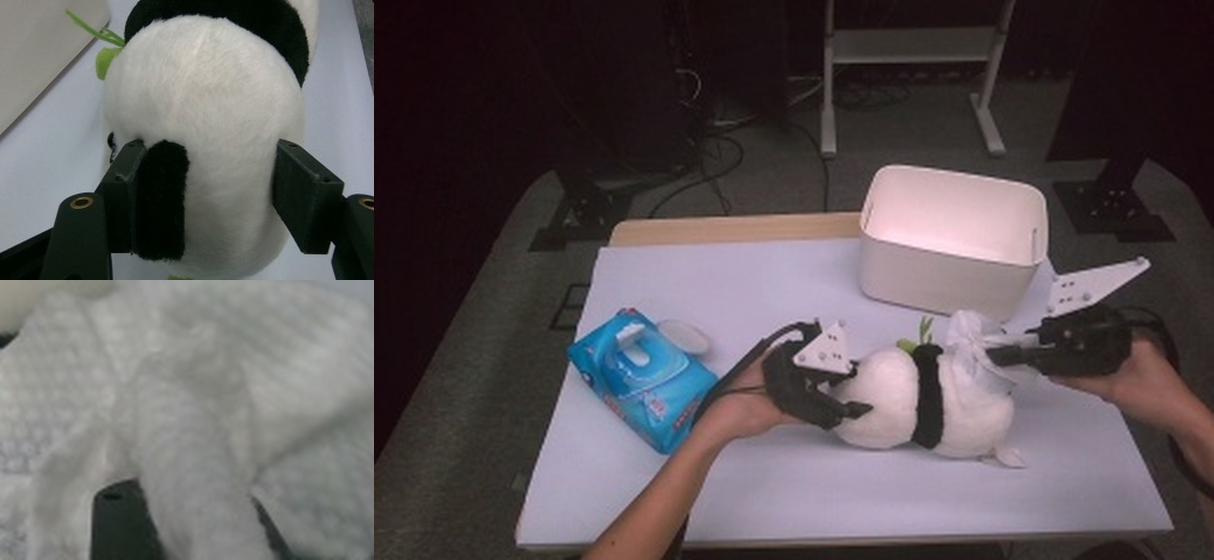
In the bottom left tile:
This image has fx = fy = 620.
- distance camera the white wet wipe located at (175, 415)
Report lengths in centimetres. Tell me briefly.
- Looks like 9.8 centimeters.
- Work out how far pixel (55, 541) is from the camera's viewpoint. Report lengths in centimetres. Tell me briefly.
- Roughly 10.6 centimeters from the viewpoint.
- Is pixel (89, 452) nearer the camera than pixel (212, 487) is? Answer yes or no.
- no
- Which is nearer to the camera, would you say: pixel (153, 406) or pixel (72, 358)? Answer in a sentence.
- It's pixel (153, 406).
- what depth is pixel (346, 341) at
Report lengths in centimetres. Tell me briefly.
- Looks like 11.9 centimeters.
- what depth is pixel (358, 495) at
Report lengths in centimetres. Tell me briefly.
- About 11.0 centimeters.
